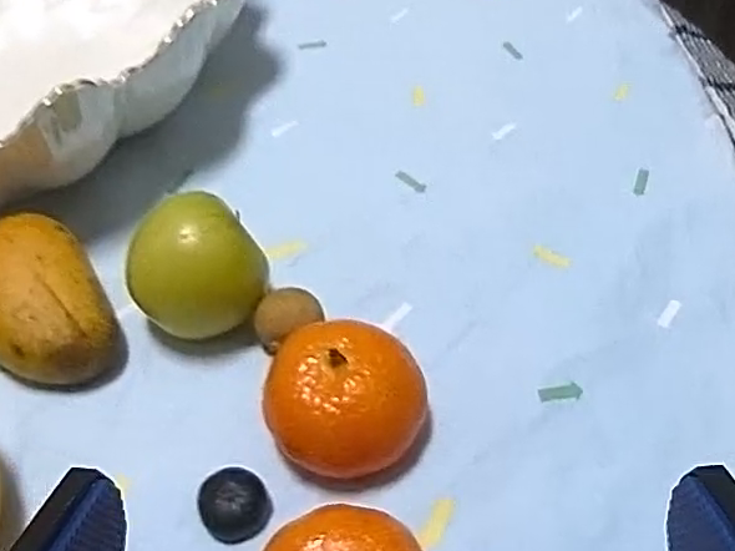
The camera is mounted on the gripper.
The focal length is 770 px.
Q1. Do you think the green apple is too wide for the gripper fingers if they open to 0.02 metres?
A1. yes

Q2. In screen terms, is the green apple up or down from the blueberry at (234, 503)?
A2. up

